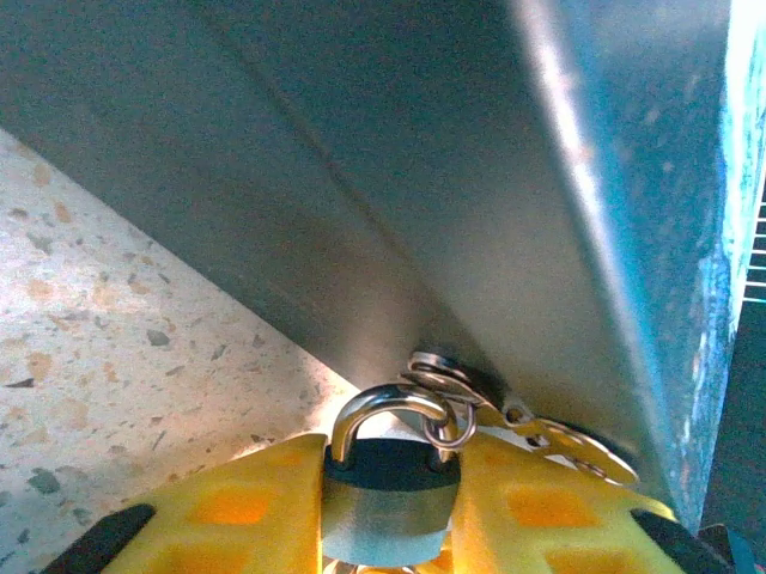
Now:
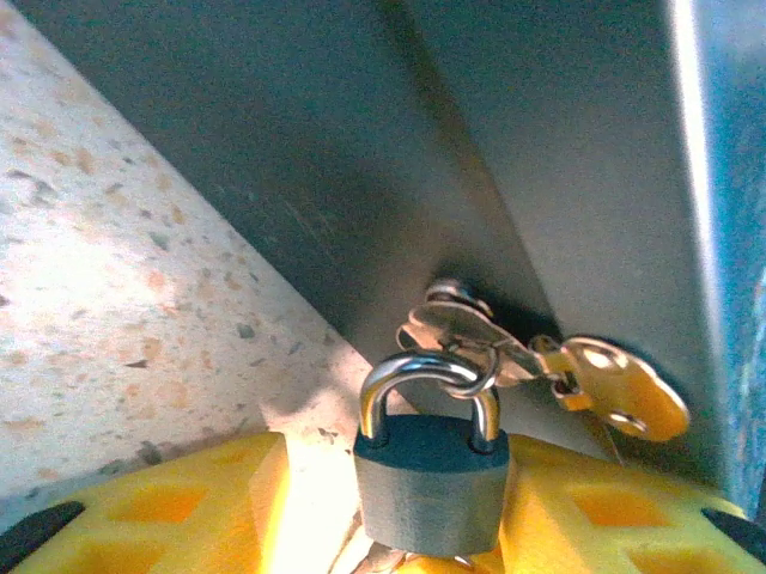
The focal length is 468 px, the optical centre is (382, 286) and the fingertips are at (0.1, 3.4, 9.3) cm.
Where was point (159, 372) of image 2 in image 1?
[51, 390]
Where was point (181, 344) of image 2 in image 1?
[77, 358]
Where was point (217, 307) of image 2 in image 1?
[120, 314]
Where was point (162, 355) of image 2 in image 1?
[53, 371]
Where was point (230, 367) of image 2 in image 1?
[140, 378]
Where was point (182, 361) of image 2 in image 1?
[79, 376]
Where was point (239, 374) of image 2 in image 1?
[153, 385]
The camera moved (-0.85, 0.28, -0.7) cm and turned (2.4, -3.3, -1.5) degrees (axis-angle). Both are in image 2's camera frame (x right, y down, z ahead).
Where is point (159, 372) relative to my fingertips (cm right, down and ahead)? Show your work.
Same point in image 1: (51, 390)
Lens distortion: small
Corrected for the turn = (51, 390) rotated by (-2.4, 3.3, 1.5) degrees = (84, 398)
Parallax in x = 84 - 159 = -75 px
Pixels from centre = 84 - 382 = -298 px
Depth = (focal length * move right - pixels from centre * move ahead) / parallax = (468 * (-0.85) - (-298) * (-0.7)) / (-75) = (-397.8 - 208.6) / (-75) = -606.4 / (-75) = 8.1 cm
Right of the camera = (x - centre x) * depth / focal length = (159 - 382) * 8.1 / 468 = -3.9 cm
Down from the camera = (y - centre y) * depth / focal length = (372 - 286) * 8.1 / 468 = 1.5 cm
From the fingertips = (right, down, depth) - fingertips = (-3.9, 1.5, 8.1) - (0.1, 3.4, 9.3) = (-4.0, -1.9, -1.2) cm
Between the fingers? no
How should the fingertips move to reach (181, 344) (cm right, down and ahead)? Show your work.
Same point in image 1: (77, 358)
Lens distortion: small
Corrected for the turn = (77, 358) rotated by (-2.4, 3.3, 1.5) degrees = (110, 368)
Parallax in x = 110 - 181 = -71 px
Pixels from centre = 110 - 382 = -272 px
Depth = (focal length * move right - pixels from centre * move ahead) / parallax = (468 * (-0.85) - (-272) * (-0.7)) / (-71) = (-397.8 - 190.4) / (-71) = -588.2 / (-71) = 8.3 cm
Right of the camera = (x - centre x) * depth / focal length = (181 - 382) * 8.3 / 468 = -3.6 cm
Down from the camera = (y - centre y) * depth / focal length = (344 - 286) * 8.3 / 468 = 1.0 cm
From the fingertips = (right, down, depth) - fingertips = (-3.6, 1.0, 8.3) - (0.1, 3.4, 9.3) = (-3.7, -2.4, -1.0) cm
Between the fingers? no
